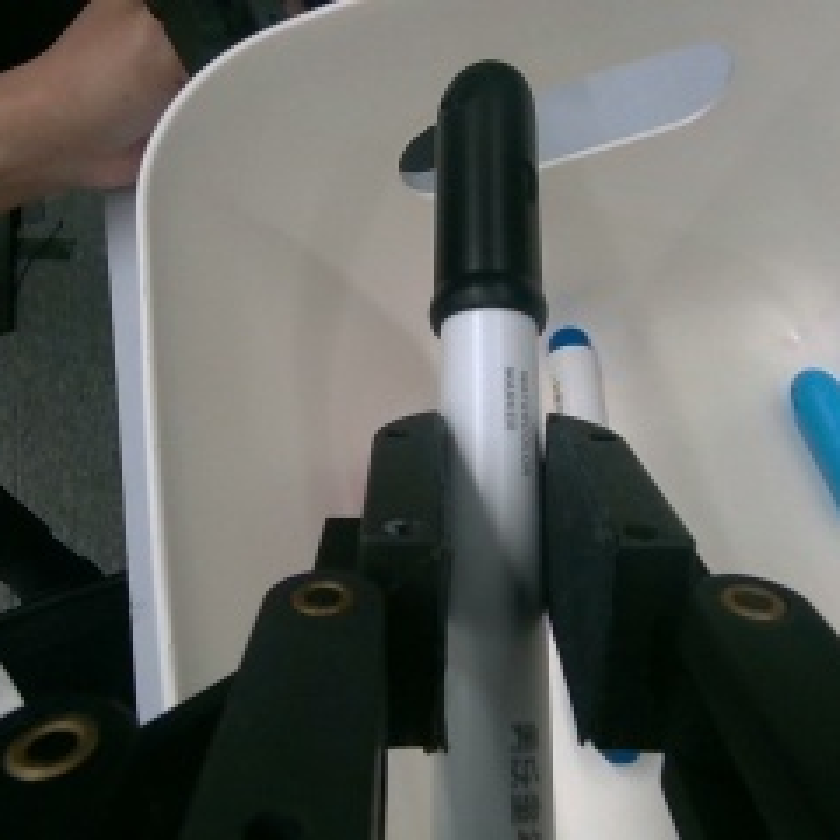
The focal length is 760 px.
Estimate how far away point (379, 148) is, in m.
0.18
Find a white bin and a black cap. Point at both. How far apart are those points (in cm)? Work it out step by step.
White bin: at (253, 316), depth: about 17.7 cm
Black cap: at (484, 264), depth: about 11.1 cm
Difference in the image plane: about 4.8 cm
Depth difference = 17.7 - 11.1 = 6.6 cm
Distance = sqrt(difference in the image plane^2 + depth difference^2) = sqrt(4.8^2 + 6.6^2) = 8.2 cm
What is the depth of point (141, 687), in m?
0.26
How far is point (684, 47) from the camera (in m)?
0.17
